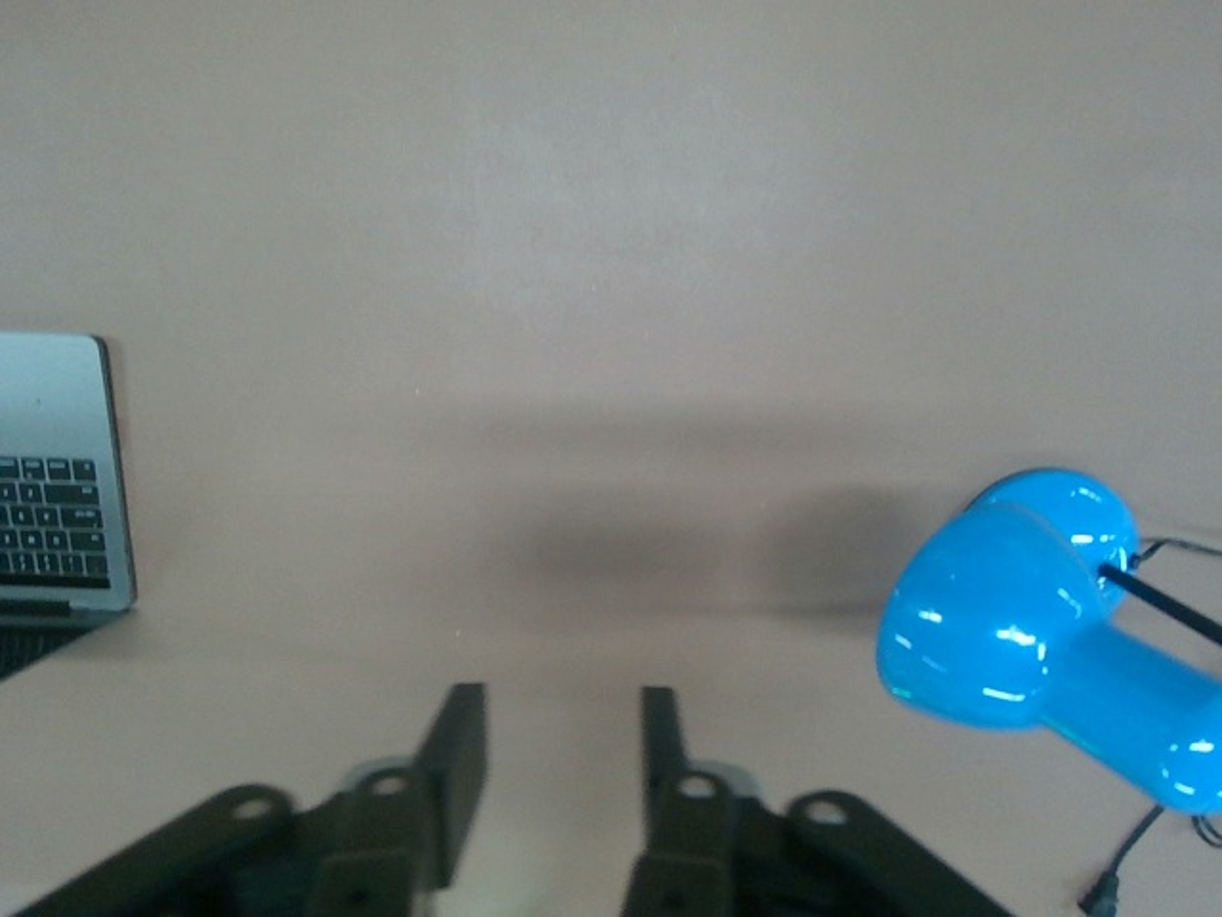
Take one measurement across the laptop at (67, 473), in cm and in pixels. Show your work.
True size ≈ 23.1 cm
Edges: (67, 335), (67, 642)
Apparent size = 642 - 335 = 307 px
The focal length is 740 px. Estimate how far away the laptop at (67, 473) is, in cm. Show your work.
Distance from the camera = focal length × true size / apparent size = 740 × 23.1 / 307 = 55.7 cm
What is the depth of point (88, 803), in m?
0.616
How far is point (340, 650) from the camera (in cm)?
58.3
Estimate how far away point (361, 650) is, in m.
0.583
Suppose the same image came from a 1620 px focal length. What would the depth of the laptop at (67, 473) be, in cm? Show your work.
Distance from the camera = focal length × true size / apparent size = 1620 × 23.1 / 307 = 121.9 cm
